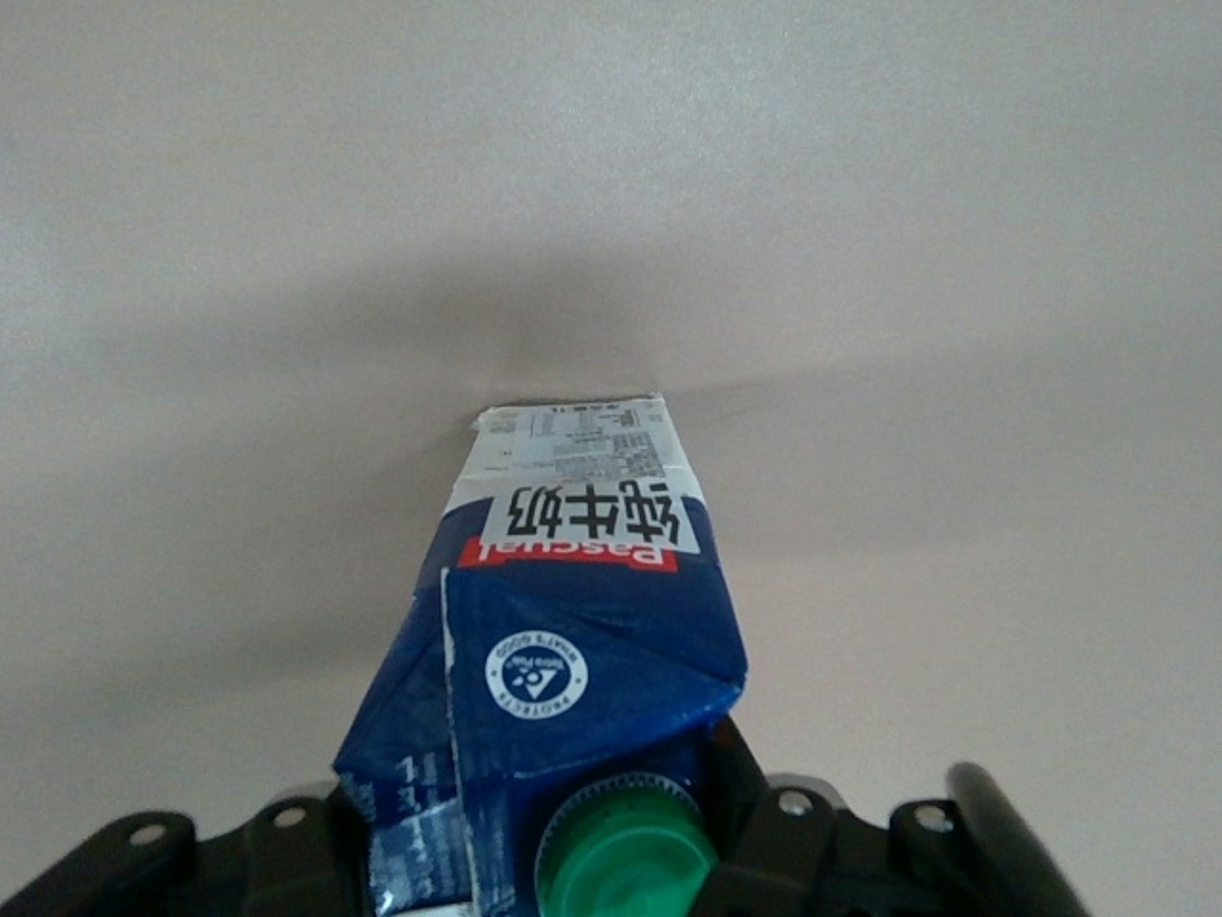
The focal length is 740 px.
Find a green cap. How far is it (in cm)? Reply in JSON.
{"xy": [625, 851], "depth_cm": 11.5}
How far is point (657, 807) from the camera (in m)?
0.118
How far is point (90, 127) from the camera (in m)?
0.253
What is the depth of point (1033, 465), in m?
0.315
